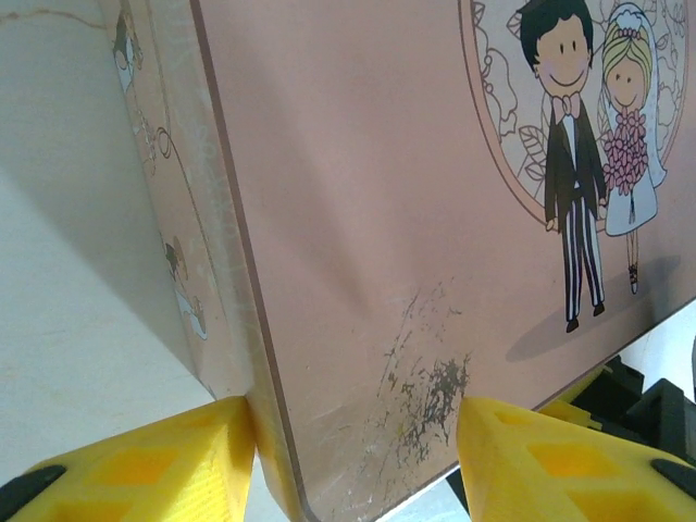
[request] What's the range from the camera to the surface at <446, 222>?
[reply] The camera is 3.9 inches from the surface at <446, 222>.
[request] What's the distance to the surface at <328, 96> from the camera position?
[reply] 3.1 inches, roughly.
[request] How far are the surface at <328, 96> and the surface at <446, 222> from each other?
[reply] I'd say 1.5 inches.
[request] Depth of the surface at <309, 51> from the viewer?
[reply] Roughly 3.0 inches.
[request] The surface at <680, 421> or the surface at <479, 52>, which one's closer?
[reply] That's the surface at <479, 52>.
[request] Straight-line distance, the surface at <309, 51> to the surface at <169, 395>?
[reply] Close to 4.8 inches.
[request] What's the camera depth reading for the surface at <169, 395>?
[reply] It's roughly 5.8 inches from the lens.
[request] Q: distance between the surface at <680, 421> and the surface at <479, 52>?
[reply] 5.9 inches
